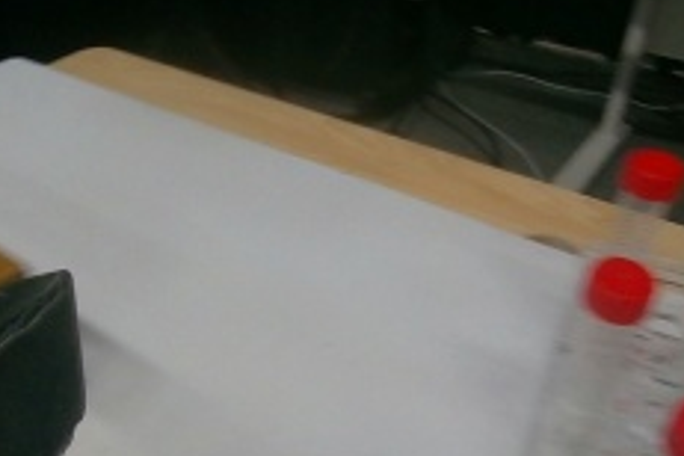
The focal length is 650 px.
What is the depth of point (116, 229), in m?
0.430
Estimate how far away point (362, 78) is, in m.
1.700
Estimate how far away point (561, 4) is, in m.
2.022
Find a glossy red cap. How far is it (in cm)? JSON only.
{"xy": [658, 170], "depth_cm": 24.2}
